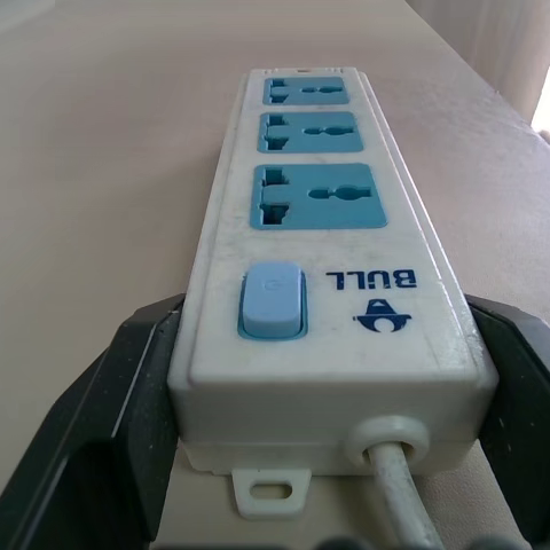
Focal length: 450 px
[request] If a sorter got both items wrong, which would it have put in the 'large' bin: the blue switch or the power strip?
A. the power strip
B. the blue switch
[reply] B
[request] Could a hand that only just wraps around the power strip manage to wrap around the blue switch?
A. yes
B. no
[reply] A
